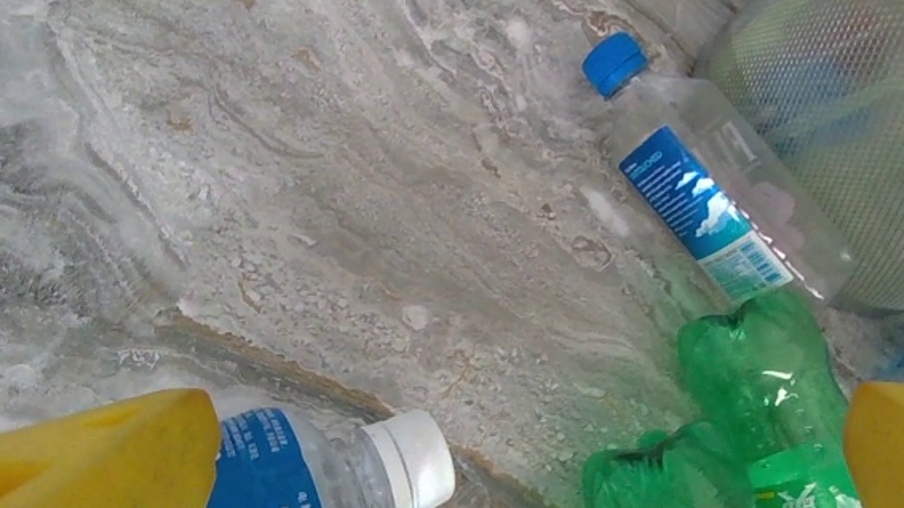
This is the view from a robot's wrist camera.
> Would `dist(the green bottle seen at column 673, row 500) > dist(the blue cap seen at column 615, row 58)` evaluate to true, with dist measured from the camera?
a: no
b: yes
a
> From the camera's view, which way should the gripper move to reach the blue cap seen at column 615, row 58: left or right?
a: left
b: right
b
> If the two were slid sideways, each keeping its distance from the camera, until they overlapped in the picture, which of the blue cap seen at column 615, row 58 or the green bottle seen at column 673, row 500 would be on top?
a: the blue cap
b: the green bottle
b
> If I rotate the picture 270 degrees clockwise, is the gripper above or below the green bottle seen at column 673, row 500?
a: below
b: above
a
> In a horizontally flipped print of this photo, which half, right or left, should you tell a friend to check for the green bottle seen at column 673, row 500?
a: left
b: right
a
> If this photo were turned upside down, which would then appear higher in it: the green bottle seen at column 673, row 500 or the blue cap seen at column 615, row 58?
a: the green bottle
b: the blue cap
a
